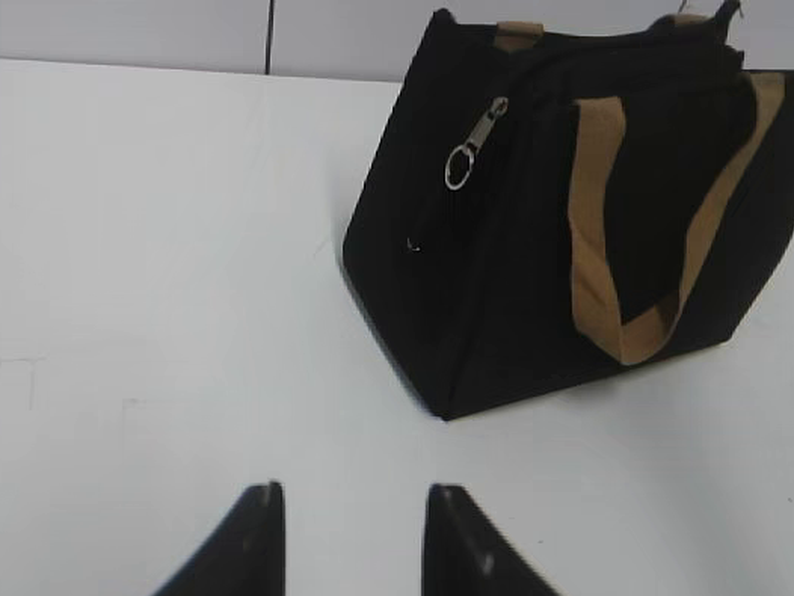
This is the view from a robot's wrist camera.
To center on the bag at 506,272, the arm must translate right.
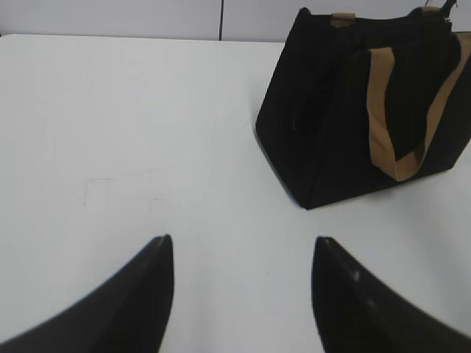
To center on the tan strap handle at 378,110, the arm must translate right.
